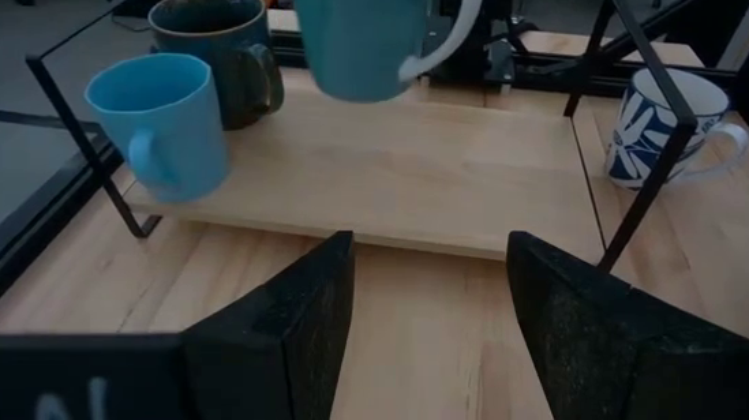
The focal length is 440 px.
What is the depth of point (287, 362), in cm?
6.0
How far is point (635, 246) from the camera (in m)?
0.408
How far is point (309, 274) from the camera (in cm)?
8.0
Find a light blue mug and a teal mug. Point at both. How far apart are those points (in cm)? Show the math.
Light blue mug: at (152, 94), depth ≈ 36.2 cm
Teal mug: at (209, 38), depth ≈ 35.4 cm
Gap in the image plane ≈ 6.7 cm
Depth gap = 36.2 − 35.4 = 0.8 cm
Distance = √(gap in the image plane² + depth gap²) = √(6.7² + 0.8²) = 6.7 cm
